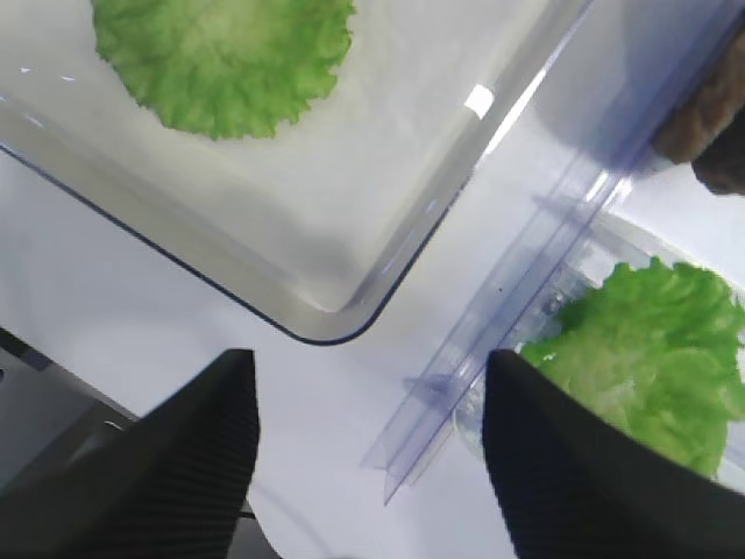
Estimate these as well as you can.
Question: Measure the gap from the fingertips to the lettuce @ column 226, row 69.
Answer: Roughly 17.9 centimeters.

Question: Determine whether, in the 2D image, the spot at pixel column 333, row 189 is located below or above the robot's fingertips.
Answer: Above.

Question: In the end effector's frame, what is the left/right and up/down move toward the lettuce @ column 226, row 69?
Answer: 6.4 centimeters left, 5.5 centimeters up.

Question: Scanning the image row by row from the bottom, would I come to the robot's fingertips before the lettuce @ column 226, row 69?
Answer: Yes.

